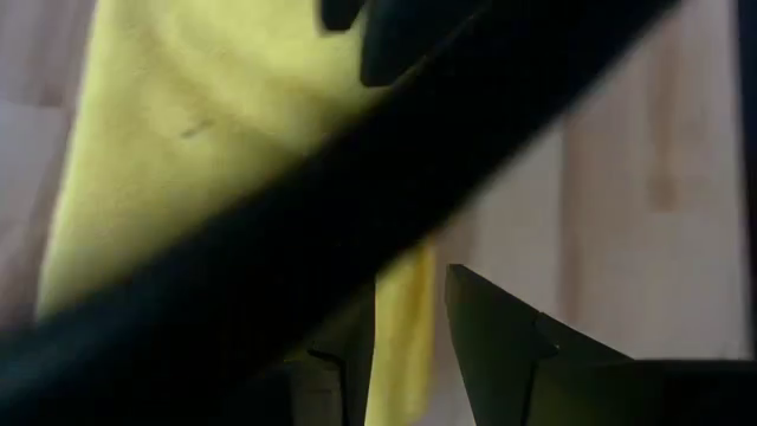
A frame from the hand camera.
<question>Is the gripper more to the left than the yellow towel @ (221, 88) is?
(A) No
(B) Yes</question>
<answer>A</answer>
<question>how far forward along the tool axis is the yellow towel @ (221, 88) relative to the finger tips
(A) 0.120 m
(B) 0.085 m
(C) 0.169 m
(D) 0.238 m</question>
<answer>B</answer>
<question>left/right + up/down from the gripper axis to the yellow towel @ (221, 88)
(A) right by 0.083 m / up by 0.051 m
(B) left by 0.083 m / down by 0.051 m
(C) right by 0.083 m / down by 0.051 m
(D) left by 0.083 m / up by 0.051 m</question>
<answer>D</answer>
